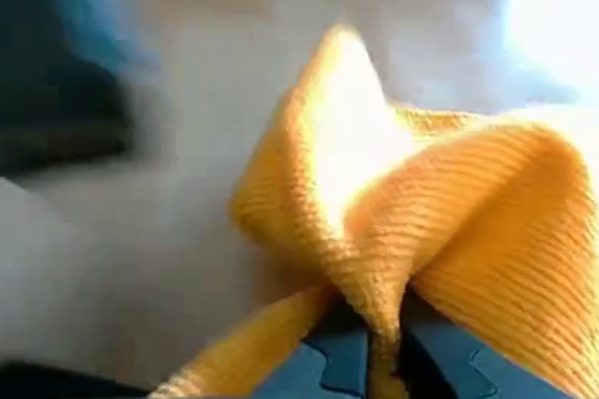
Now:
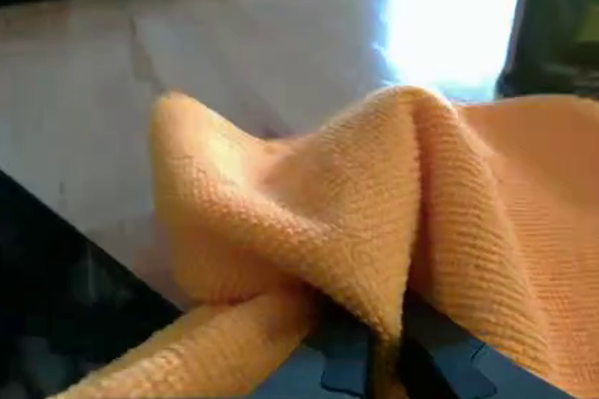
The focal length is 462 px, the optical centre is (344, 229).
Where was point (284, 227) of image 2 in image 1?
moved
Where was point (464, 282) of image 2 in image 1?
moved
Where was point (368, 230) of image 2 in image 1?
moved
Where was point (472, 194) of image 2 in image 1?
moved
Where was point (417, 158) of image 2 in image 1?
moved
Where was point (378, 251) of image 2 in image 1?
moved
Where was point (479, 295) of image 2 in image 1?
moved
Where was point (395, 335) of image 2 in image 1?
on the gripper
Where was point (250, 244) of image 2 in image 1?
moved
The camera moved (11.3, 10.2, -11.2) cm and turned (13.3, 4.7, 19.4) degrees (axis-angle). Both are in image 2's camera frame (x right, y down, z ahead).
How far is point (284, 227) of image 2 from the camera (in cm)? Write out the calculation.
Match in image 1: it moved, so can't triangulate
Depth by eye ≈ 9.8 cm
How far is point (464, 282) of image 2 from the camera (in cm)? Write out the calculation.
Match in image 1: it moved, so can't triangulate
Depth by eye ≈ 9.7 cm
